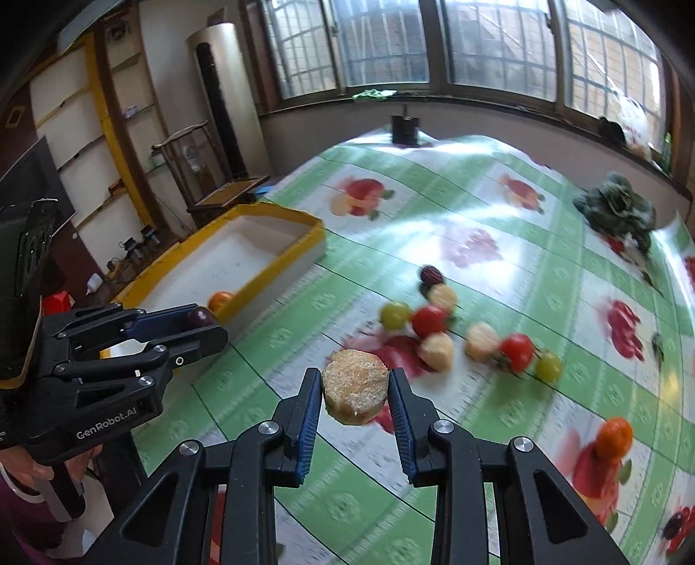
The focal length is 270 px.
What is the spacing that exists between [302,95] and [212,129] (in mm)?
681

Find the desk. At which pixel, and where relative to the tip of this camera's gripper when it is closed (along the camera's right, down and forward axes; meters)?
[435,209], offset (0.123, -0.180, 0.226)

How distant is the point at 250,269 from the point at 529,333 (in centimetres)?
32.0

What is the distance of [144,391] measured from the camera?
85mm

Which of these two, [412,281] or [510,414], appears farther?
[412,281]

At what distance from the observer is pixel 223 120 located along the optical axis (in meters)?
1.322

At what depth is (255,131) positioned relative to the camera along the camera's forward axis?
154.2cm

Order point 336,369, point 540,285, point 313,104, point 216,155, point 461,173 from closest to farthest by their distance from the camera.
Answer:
point 336,369
point 540,285
point 461,173
point 313,104
point 216,155

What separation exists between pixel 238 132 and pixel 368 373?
6.436 ft

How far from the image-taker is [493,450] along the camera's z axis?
0.211ft

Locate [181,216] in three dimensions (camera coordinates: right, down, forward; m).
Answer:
(-1.325, -0.725, 1.718)

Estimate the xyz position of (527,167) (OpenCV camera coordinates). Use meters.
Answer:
(0.350, -0.277, 0.387)

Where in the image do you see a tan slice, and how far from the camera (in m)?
(355, 386), 0.110 m

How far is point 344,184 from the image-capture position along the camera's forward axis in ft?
1.278

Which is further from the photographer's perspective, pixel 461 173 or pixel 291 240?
pixel 461 173

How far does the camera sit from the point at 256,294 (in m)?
0.249

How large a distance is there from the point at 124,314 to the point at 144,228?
6.311ft

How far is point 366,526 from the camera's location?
0.424 ft

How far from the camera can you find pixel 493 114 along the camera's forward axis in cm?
83.0
